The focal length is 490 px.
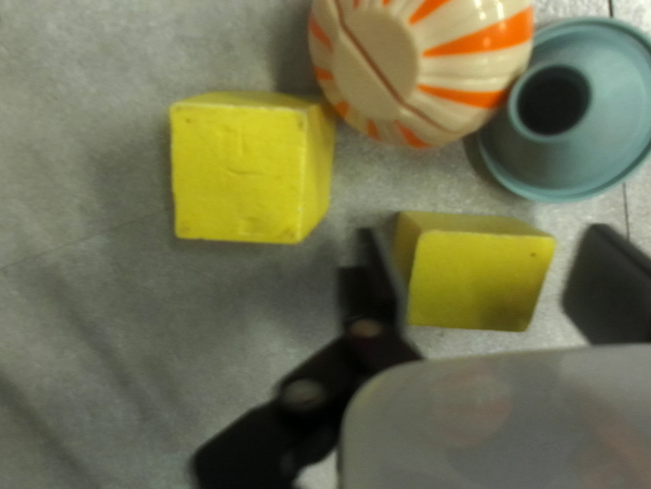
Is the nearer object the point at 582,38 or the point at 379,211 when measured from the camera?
the point at 582,38

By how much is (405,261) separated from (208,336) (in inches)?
3.43

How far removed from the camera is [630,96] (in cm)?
13.8

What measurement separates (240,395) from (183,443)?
39 mm

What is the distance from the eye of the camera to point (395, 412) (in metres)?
0.07

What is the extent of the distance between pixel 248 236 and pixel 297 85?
50 mm

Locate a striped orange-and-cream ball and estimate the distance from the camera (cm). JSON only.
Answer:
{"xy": [453, 55], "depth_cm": 10.3}

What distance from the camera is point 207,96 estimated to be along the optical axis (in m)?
0.14

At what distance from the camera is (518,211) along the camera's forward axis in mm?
170

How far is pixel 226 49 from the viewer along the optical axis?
0.15 metres

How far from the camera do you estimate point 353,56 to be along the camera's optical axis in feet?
0.36

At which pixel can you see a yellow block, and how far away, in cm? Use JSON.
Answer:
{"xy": [476, 281], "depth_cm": 14.3}

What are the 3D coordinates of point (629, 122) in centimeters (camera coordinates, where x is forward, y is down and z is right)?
(14.2, -3.4, 8.6)

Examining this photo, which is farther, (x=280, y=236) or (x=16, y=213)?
(x=16, y=213)

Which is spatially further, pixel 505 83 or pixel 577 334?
pixel 577 334

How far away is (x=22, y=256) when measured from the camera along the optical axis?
0.17 m

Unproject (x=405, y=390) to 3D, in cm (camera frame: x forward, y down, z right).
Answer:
(7.8, 2.3, 1.3)

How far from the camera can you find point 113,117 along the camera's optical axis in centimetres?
15.4

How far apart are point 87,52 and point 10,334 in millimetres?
116
